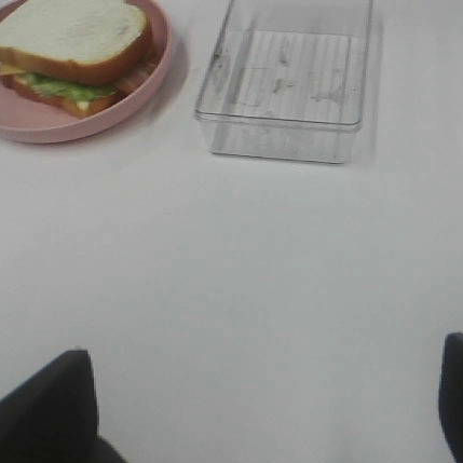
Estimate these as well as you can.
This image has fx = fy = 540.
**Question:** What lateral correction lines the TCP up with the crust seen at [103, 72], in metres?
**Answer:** left by 0.123

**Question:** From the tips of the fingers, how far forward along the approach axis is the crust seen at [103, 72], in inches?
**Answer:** 15.0

